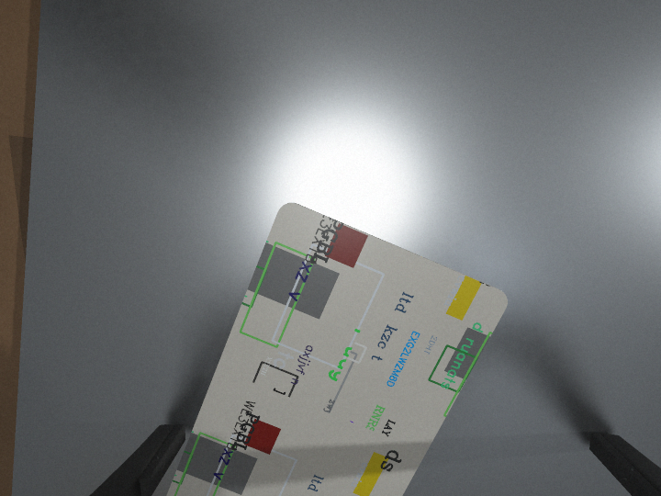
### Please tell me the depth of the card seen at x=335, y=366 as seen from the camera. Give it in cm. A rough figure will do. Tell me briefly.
Relative to the camera, the card seen at x=335, y=366 sits at a depth of 9 cm.

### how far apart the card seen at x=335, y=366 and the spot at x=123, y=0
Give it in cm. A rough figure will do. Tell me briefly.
The distance of the card seen at x=335, y=366 from the spot at x=123, y=0 is about 9 cm.

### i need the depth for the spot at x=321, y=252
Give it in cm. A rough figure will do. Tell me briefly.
From the viewpoint of this photo, the spot at x=321, y=252 is 8 cm away.

